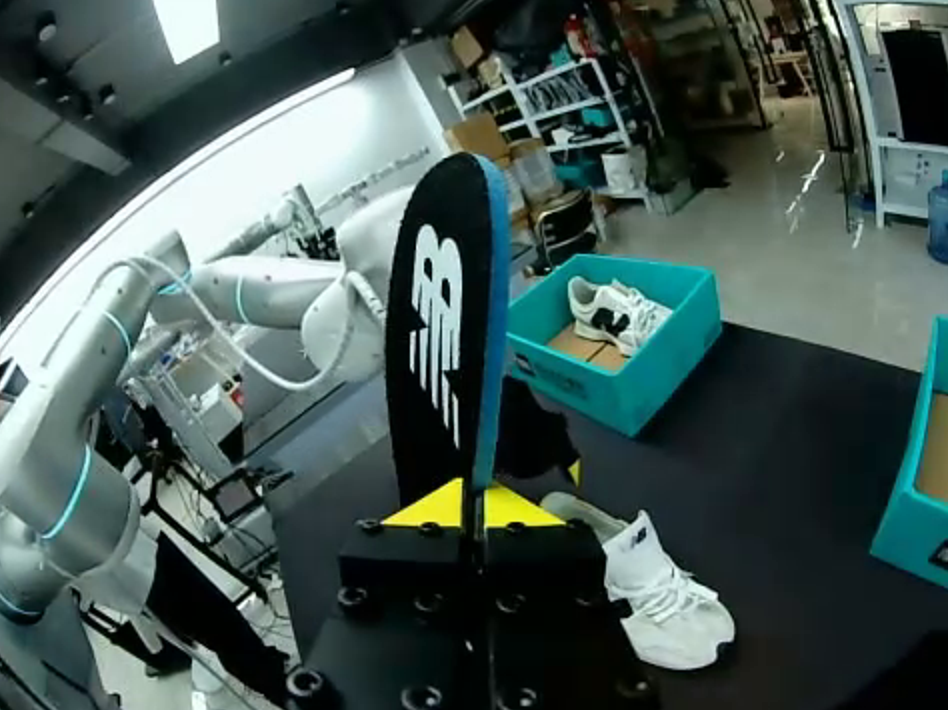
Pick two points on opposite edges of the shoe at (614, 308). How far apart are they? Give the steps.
Actual size ≈ 11.4 cm
Endpoints: (601, 338), (624, 287)
Size in pixels = √((624 - 601)² + (338 - 287)²) = 56 px
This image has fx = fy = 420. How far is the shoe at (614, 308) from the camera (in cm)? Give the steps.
Depth = focal length · actual size / size in pixels = 420 · 11.4 / 56 = 85.5 cm
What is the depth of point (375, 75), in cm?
427.0
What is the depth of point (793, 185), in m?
2.52
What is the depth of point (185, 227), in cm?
365.1
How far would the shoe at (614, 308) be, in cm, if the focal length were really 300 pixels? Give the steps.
Depth = focal length · actual size / size in pixels = 300 · 11.4 / 56 = 61.1 cm
